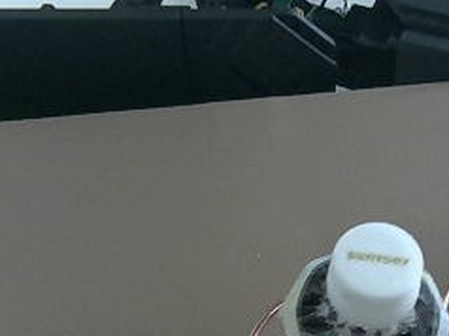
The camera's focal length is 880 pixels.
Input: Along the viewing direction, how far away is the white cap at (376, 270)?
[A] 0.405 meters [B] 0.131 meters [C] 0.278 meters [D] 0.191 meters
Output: [C]
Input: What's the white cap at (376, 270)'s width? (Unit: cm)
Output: 2.9 centimeters
